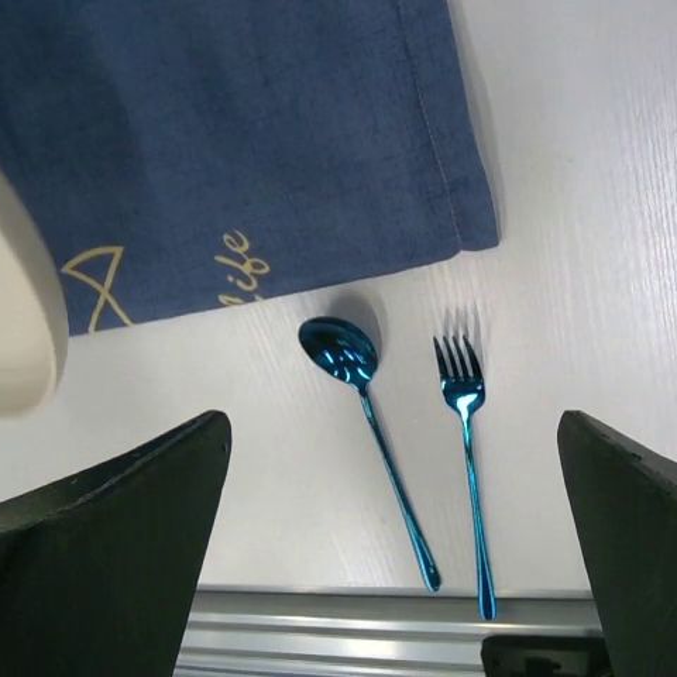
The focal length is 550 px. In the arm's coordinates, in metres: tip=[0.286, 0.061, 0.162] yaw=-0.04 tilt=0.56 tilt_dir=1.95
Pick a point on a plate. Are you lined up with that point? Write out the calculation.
Plate: at (9, 299)
Going straight down, the gripper lands at: (468, 282)
Offset right in the image: about -0.179 m
Offset up in the image: about 0.006 m, ignoring height (the point only appears below the landing spot because of the viewpoint)
Image right, in the arm's axes = (cos(yaw), sin(yaw)) = (cos(-0.04), sin(-0.04)) = (0.999, -0.040)
Image up, in the arm's axes = (-sin(yaw), cos(yaw)) = (0.040, 0.999)
Move = offset right * image right + offset up * image up = -0.179 * (0.999, -0.040) + 0.006 * (0.040, 0.999) = (-0.179, 0.013) m
Target = tip + move = (0.286, 0.061) + (-0.179, 0.013) = (0.107, 0.074) m
Distance to move = sqrt((-0.179)^2 + 0.013^2) = 0.179 m
Lined up (within 0.02 m)? 0.179 >= 0.02, so no
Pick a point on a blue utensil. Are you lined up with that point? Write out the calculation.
Blue utensil: at (339, 346)
Going straight down, the gripper lands at: (468, 282)
Offset right in the image: about -0.065 m
Offset up in the image: about -0.035 m
Image right, in the arm's axes = (cos(yaw), sin(yaw)) = (cos(-0.04), sin(-0.04)) = (0.999, -0.040)
Image up, in the arm's axes = (-sin(yaw), cos(yaw)) = (0.040, 0.999)
Move = offset right * image right + offset up * image up = -0.065 * (0.999, -0.040) + (-0.035) * (0.040, 0.999) = (-0.066, -0.032) m
Target = tip + move = (0.286, 0.061) + (-0.066, -0.032) = (0.220, 0.029) m
Distance to move = sqrt((-0.066)^2 + (-0.032)^2) = 0.073 m
Lined up (within 0.02 m)? 0.073 >= 0.02, so no
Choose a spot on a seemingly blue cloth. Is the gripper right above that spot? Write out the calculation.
Seemingly blue cloth: at (203, 154)
Going straight down, the gripper lands at: (468, 282)
Offset right in the image: about -0.142 m
Offset up in the image: about 0.060 m
Image right, in the arm's axes = (cos(yaw), sin(yaw)) = (cos(-0.04), sin(-0.04)) = (0.999, -0.040)
Image up, in the arm's axes = (-sin(yaw), cos(yaw)) = (0.040, 0.999)
Move = offset right * image right + offset up * image up = -0.142 * (0.999, -0.040) + 0.060 * (0.040, 0.999) = (-0.139, 0.066) m
Target = tip + move = (0.286, 0.061) + (-0.139, 0.066) = (0.147, 0.127) m
Distance to move = sqrt((-0.139)^2 + 0.066^2) = 0.154 m
Lined up (within 0.02 m)? 0.154 >= 0.02, so no
